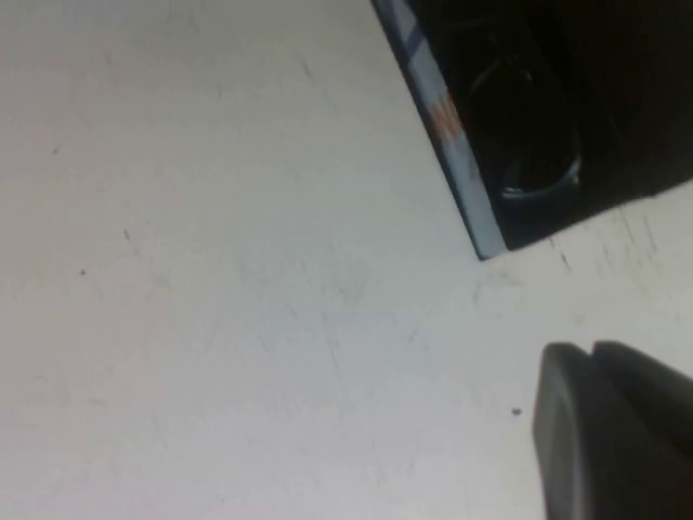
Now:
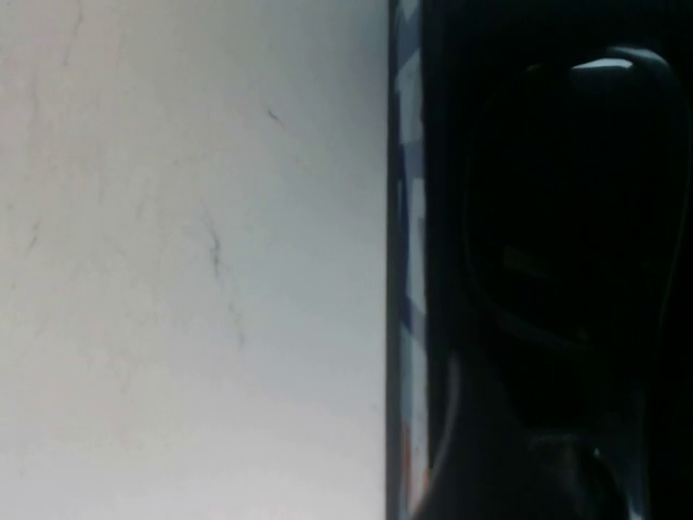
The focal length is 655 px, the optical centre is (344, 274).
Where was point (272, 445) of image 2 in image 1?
[364, 166]
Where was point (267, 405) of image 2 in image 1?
[354, 145]
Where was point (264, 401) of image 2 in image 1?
[351, 144]
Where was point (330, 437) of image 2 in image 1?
[392, 151]
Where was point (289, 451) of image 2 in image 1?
[373, 166]
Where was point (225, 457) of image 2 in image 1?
[342, 180]
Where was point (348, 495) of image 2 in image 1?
[412, 179]
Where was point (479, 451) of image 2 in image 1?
on the gripper
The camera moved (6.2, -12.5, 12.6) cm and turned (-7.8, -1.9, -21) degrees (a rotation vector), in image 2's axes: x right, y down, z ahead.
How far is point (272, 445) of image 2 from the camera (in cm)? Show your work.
Same point in image 1: (364, 166)
Lens distortion: small
Without the rotation = (364, 166) rotated by (7.8, 1.9, 21) degrees = (441, 92)
Parallax in y = 92 - 445 = -353 px
Pixels from centre = 92 - 274 = -182 px
Depth = (focal length × move down - pixels from centre × move ahead) / parallax = (655 × (-12.5) - (-182) × 12.6) / (-353) = (-8187.5 - (-2293.2)) / (-353) = -5894.3 / (-353) = 16.7 cm
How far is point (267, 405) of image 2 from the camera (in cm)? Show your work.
Same point in image 1: (354, 145)
Lens distortion: small
Without the rotation = (354, 145) rotated by (7.8, 1.9, 21) degrees = (440, 68)
Parallax in y = 68 - 405 = -337 px
Pixels from centre = 68 - 274 = -206 px
Depth = (focal length × move down - pixels from centre × move ahead) / parallax = (655 × (-12.5) - (-206) × 12.6) / (-337) = (-8187.5 - (-2595.6)) / (-337) = -5591.9 / (-337) = 16.6 cm
